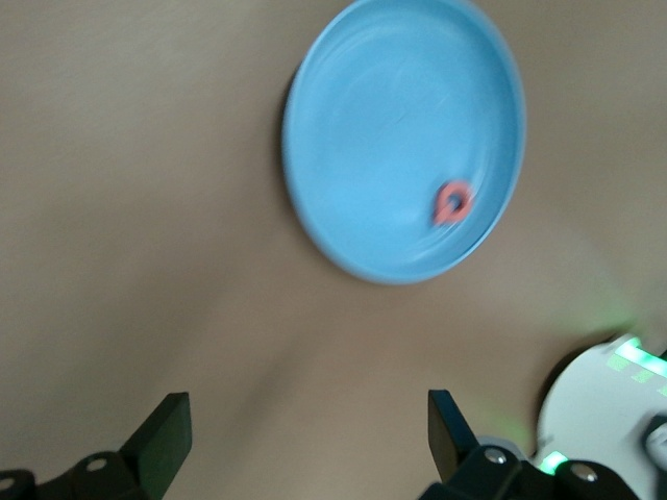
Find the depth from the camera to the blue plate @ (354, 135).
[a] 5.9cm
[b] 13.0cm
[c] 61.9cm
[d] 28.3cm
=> [d]
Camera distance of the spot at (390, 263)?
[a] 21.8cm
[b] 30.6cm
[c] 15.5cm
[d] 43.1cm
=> [b]
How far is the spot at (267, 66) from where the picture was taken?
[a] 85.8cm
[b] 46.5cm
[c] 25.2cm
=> [c]
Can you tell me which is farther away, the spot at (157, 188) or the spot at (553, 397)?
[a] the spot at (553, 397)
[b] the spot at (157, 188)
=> [a]
